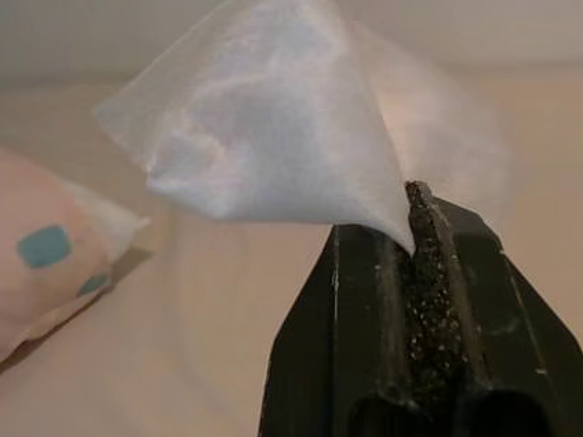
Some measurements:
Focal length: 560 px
Q1. Estimate the real-world distance between the spot at pixel (403, 349) and the spot at pixel (488, 339).
A1. Roughly 0.010 m

Q2. what depth is the spot at pixel (109, 204) at
A2. Roughly 0.580 m

Q3. What is the Euclidean distance between the spot at pixel (325, 195) and the spot at pixel (233, 279)?
A3. Roughly 0.521 m

Q4. How far back from the lens is the spot at pixel (66, 254)?
A4. Roughly 0.546 m

